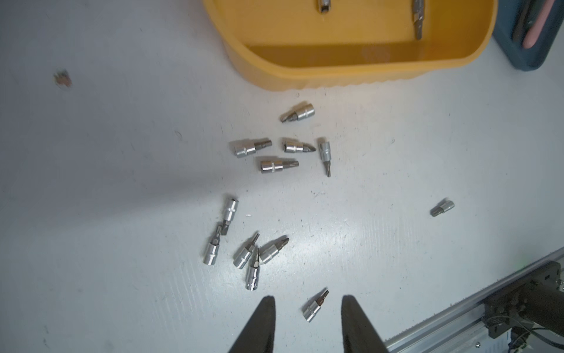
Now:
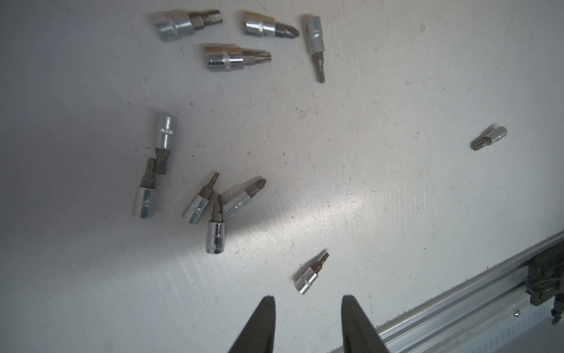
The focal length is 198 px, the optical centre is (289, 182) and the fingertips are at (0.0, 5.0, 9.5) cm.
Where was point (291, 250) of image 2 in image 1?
[302, 287]
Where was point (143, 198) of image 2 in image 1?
[212, 251]
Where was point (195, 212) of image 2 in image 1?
[241, 260]
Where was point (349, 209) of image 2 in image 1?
[344, 258]
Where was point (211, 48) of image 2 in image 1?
[264, 162]
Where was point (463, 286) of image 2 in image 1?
[432, 319]
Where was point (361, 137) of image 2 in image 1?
[353, 208]
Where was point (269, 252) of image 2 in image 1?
[286, 289]
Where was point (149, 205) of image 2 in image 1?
[214, 256]
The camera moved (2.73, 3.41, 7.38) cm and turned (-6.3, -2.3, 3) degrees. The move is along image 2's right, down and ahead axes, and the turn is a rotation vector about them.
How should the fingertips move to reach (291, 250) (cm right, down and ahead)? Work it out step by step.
Same point in image 1: (302, 287)
Lens distortion: small
Corrected for the turn = (302, 287) rotated by (6.3, 2.3, -3) degrees = (314, 260)
Parallax in x = 314 - 291 = 23 px
Pixels from centre = 314 - 289 = 25 px
Depth = (focal length × move right - pixels from centre × move ahead) / parallax = (198 × 2.73 - 25 × 7.38) / 23 = (540.54 - 184.5) / 23 = 356.04 / 23 = 15.5 cm
Right of the camera ≈ 0.1 cm
Down from the camera ≈ 5.0 cm
Offset = (right, down, depth) - fingertips = (0.1, 5.0, 15.5) - (0.0, 5.0, 9.5) = (0.1, 0.0, 6.0) cm
If I closed now, would that point be between the fingertips? no
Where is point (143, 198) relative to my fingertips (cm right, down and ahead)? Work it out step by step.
Same point in image 1: (212, 251)
Lens distortion: small
Corrected for the turn = (212, 251) rotated by (6.3, 2.3, -3) degrees = (226, 230)
Parallax in x = 226 - 143 = 83 px
Pixels from centre = 226 - 289 = -63 px
Depth = (focal length × move right - pixels from centre × move ahead) / parallax = (198 × 2.73 - (-63) × 7.38) / 83 = (540.54 - (-464.94)) / 83 = 1005.48 / 83 = 12.1 cm
Right of the camera = (x - centre x) × depth / focal length = (143 - 289) × 12.1 / 198 = -8.9 cm
Down from the camera = (y - centre y) × depth / focal length = (198 - 182) × 12.1 / 198 = 1.0 cm
Offset = (right, down, depth) - fingertips = (-8.9, 1.0, 12.1) - (0.0, 5.0, 9.5) = (-8.9, -4.0, 2.6) cm
If I closed now, would that point be between the fingertips? no
